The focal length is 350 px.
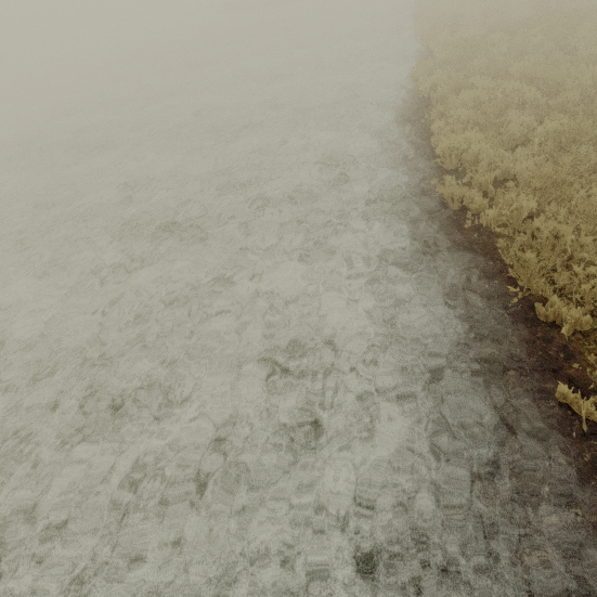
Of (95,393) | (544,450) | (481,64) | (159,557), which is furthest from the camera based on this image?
(481,64)

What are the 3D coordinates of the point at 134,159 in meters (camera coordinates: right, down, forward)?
(-4.71, -4.06, 10.18)

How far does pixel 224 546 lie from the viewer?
10.6ft

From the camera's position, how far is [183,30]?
32.2 m

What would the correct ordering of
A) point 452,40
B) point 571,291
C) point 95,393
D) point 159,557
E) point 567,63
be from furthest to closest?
point 452,40, point 567,63, point 95,393, point 571,291, point 159,557

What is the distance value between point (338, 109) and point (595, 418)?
9.54m

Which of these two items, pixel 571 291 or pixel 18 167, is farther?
pixel 18 167

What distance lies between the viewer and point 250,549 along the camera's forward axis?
125 inches

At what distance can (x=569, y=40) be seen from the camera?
7939 mm

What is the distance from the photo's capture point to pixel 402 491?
3124 mm

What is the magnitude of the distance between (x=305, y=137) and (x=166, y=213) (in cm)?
405

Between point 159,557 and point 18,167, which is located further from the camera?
point 18,167

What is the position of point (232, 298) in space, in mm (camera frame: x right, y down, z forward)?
(-979, -17, 5317)

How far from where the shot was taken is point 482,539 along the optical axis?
8.96 feet

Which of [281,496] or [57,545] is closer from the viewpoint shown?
[281,496]

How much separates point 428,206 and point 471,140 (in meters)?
1.61

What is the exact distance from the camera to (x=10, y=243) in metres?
8.16

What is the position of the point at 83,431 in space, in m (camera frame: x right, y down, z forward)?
(-2.54, 1.57, 4.37)

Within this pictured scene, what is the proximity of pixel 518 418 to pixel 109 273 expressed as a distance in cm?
658

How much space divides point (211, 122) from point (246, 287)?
325 inches

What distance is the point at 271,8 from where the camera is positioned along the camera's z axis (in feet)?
104

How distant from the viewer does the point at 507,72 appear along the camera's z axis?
825 centimetres
